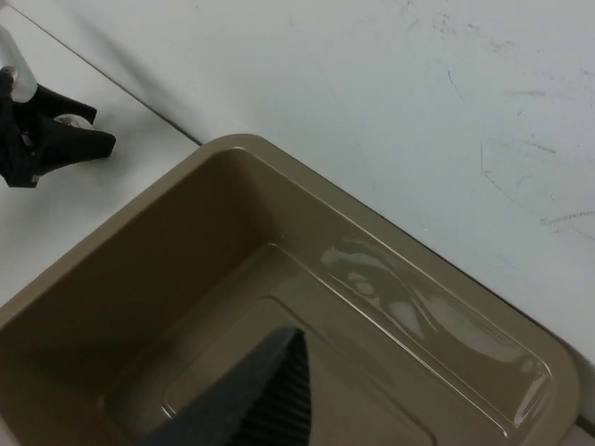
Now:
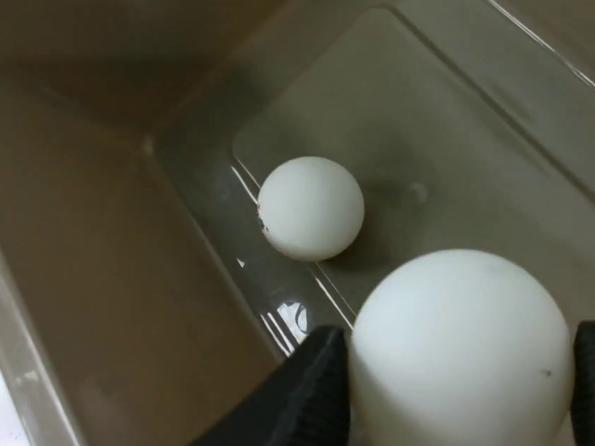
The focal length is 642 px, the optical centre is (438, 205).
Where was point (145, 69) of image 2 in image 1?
[105, 349]
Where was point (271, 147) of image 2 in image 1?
[193, 395]
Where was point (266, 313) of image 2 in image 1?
out of view
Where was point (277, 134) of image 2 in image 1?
[198, 385]
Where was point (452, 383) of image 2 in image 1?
out of view
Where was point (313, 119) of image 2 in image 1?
[223, 373]
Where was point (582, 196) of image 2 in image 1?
[395, 408]
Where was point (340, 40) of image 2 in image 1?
[240, 320]
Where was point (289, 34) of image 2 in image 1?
[205, 317]
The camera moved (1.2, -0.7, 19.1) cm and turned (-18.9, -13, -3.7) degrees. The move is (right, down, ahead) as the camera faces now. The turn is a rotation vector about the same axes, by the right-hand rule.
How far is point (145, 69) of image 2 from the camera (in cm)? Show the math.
In image 1: (105, 349)
Lens distortion: small
Without the rotation = (105, 349) rotated by (18.9, 13, 3.7) degrees = (276, 116)
Disparity in x = 276 − 145 = 131 px
Pixels from centre = 276 − 438 = -162 px
Depth = (focal length × move right − pixels from centre × move ahead) ÷ disparity = (642 × 1.2 − (-162) × 19.1) ÷ 131 = (770.4 − (-3094.2)) ÷ 131 = 3864.6 ÷ 131 = 29.5 cm
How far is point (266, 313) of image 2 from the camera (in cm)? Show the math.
In image 1: out of view, so can't triangulate
Depth ≈ 26.3 cm
